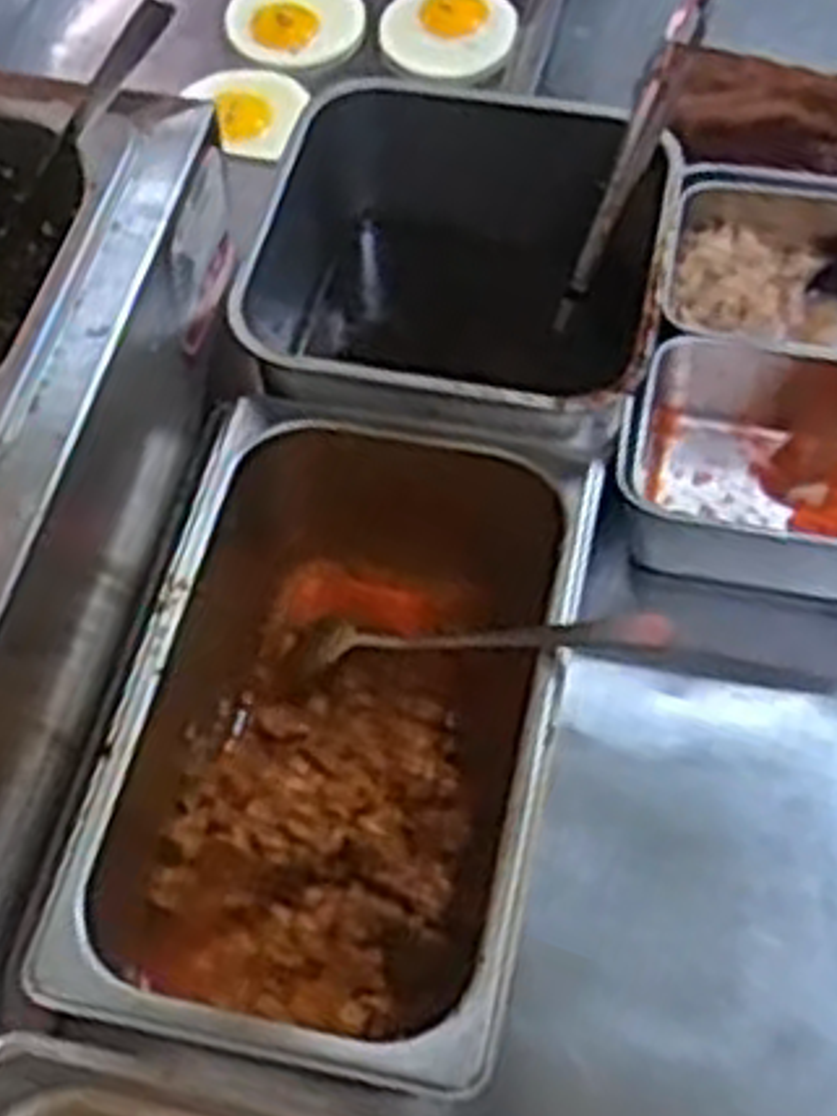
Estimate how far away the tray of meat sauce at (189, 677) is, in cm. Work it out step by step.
Endpoints: (384, 428), (246, 1059)
Real size ≈ 25.7 cm
Apparent size = √((384 − 246)² + (1059 − 428)²) = 646 px
Focal length ≈ 1650 px
Distance from the camera = focal length × real size / apparent size = 1650 × 25.7 / 646 = 65.6 cm
